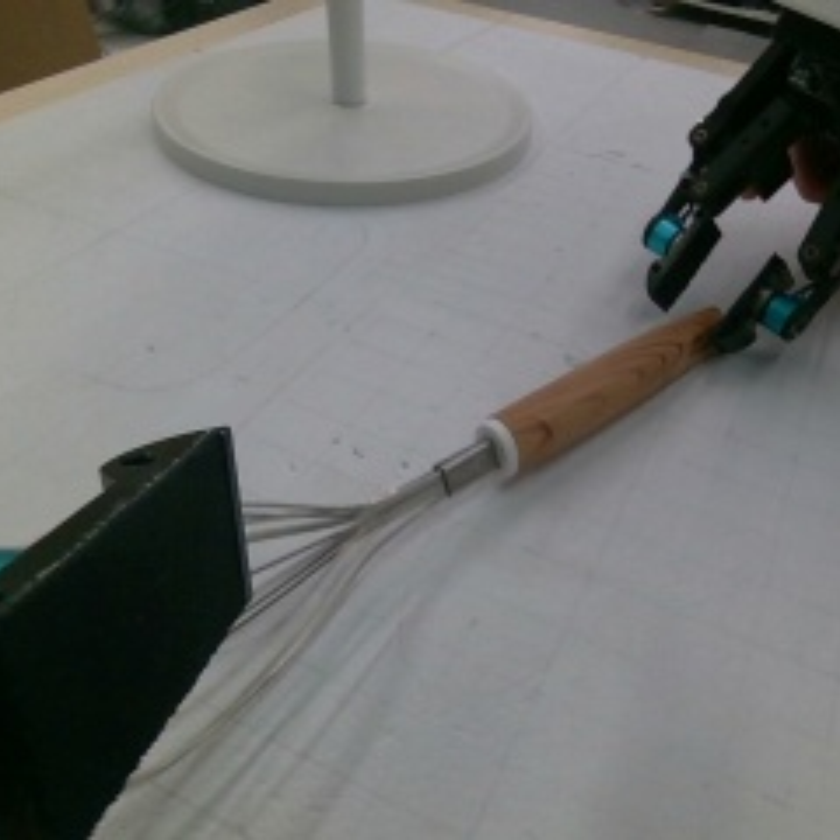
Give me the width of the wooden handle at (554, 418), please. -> around 0.022 meters
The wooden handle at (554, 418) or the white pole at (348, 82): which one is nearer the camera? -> the wooden handle
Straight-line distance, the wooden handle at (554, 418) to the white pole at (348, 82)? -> around 0.280 meters
